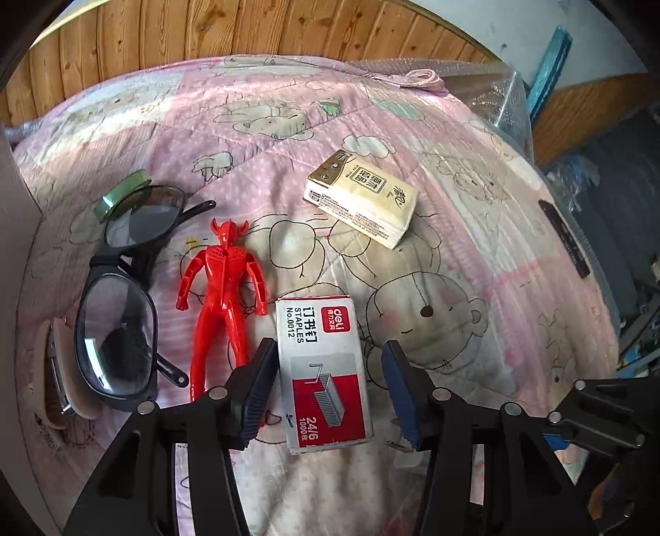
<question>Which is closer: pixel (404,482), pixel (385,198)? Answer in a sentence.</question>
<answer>Pixel (404,482) and pixel (385,198) differ in depth, and the closer of them is pixel (404,482).</answer>
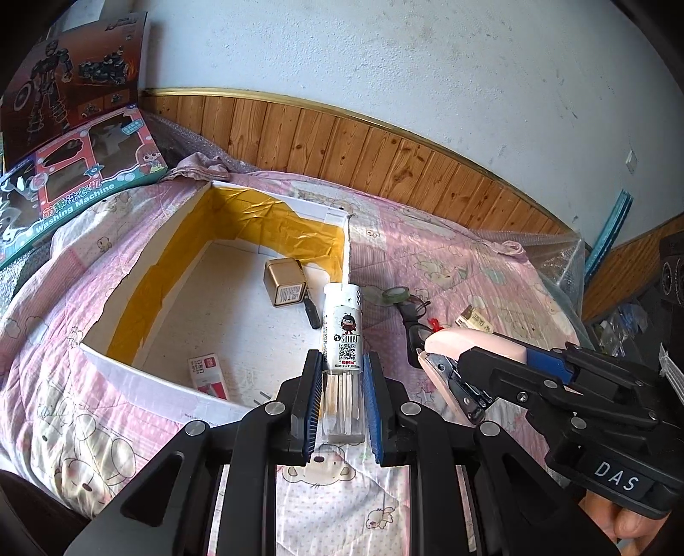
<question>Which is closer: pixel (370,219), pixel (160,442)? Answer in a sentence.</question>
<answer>Pixel (370,219) and pixel (160,442) differ in depth, and the closer of them is pixel (160,442).</answer>
